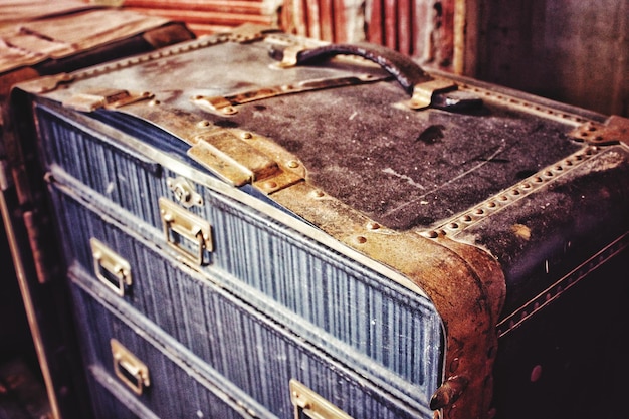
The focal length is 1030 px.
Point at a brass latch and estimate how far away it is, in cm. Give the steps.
Position in the image: (247, 159)
Opposite edges: (190, 142), (304, 176)
Size in pixels = sqrt((304 - 190)^2 + (176 - 142)^2) = 119 px
Real size: about 11.3 cm
Distance from the camera = focal length * real size / size in pixels = 1030 * 11.3 / 119 = 97.8 cm
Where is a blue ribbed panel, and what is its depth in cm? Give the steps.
Position in the image: (261, 265)
Opposite edges: (41, 133), (439, 362)
Size in pixels = sqrt((439 - 41)^2 + (362 - 133)^2) = 459 px
Real size: about 42.4 cm
Distance from the camera = focal length * real size / size in pixels = 1030 * 42.4 / 459 = 95.1 cm
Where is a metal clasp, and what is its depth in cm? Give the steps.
Position in the image: (103, 99)
Opposite edges: (63, 102), (152, 94)
Size in pixels = sqrt((152 - 63)^2 + (102 - 94)^2) = 89 px
Real size: about 9.7 cm
Distance from the camera = focal length * real size / size in pixels = 1030 * 9.7 / 89 = 112.3 cm
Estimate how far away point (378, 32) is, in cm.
143.7
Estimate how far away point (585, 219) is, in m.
0.916
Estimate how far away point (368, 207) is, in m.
0.913
